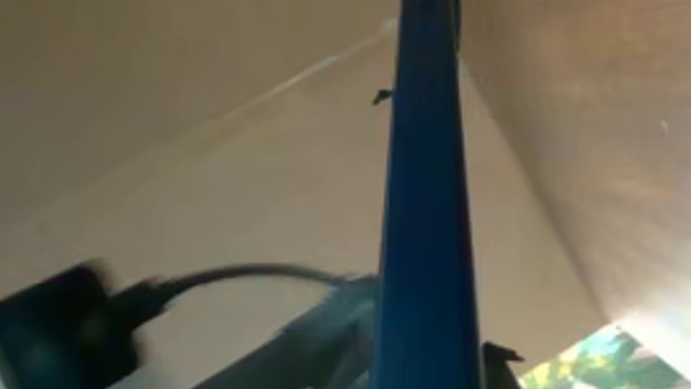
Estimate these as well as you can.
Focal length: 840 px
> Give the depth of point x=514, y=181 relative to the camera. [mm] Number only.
899
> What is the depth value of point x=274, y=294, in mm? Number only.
946
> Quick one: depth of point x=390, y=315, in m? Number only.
0.081
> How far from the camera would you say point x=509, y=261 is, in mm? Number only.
913
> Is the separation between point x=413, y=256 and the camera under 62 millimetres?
No
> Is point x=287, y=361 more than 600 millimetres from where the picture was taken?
No
